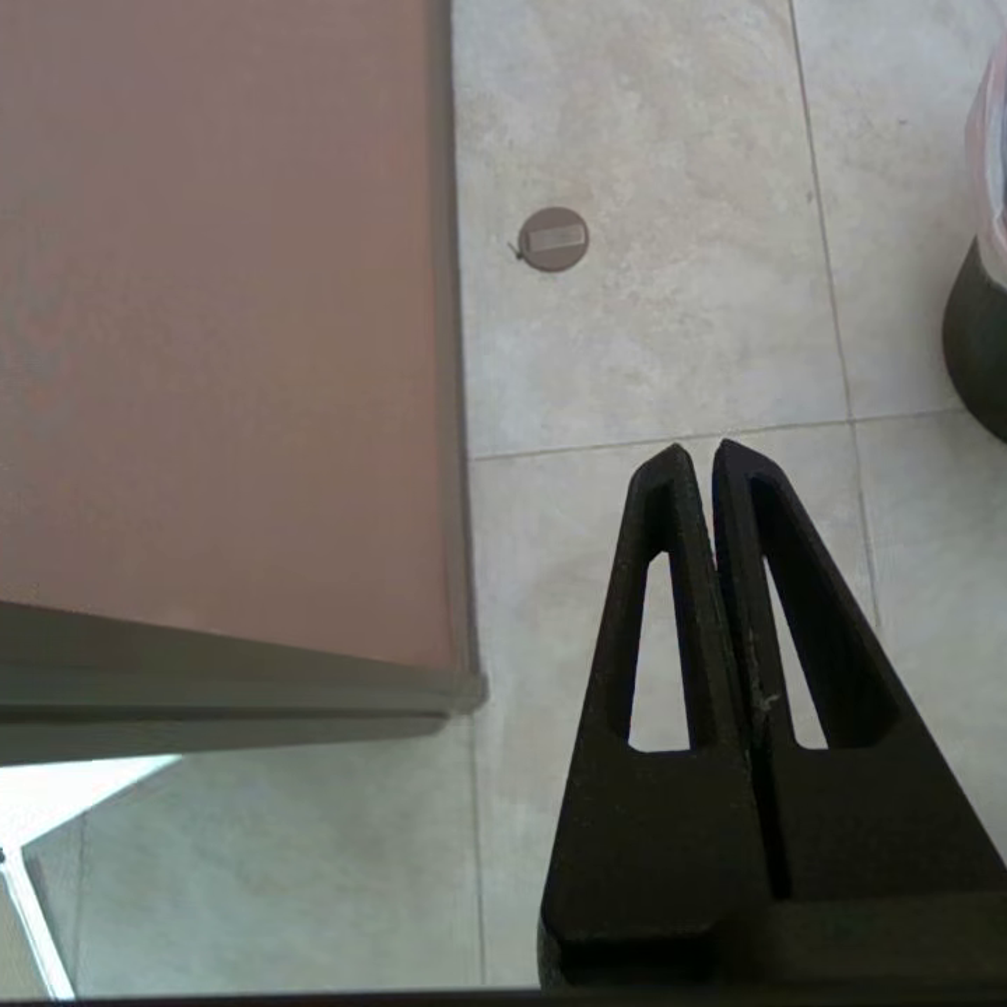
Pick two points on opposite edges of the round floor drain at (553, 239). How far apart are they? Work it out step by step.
True span ≈ 5.8 cm
Endpoints: (519, 239), (588, 239)
Apparent span = 588 − 519 = 69 px
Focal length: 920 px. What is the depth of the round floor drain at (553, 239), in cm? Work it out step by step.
Depth = focal length × true span ÷ apparent span = 920 × 5.8 ÷ 69 = 77.3 cm
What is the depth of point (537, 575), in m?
0.709
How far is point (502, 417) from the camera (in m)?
0.737
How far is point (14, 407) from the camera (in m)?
0.240
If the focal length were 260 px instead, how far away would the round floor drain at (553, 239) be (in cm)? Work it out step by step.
Depth = focal length × true span ÷ apparent span = 260 × 5.8 ÷ 69 = 21.9 cm
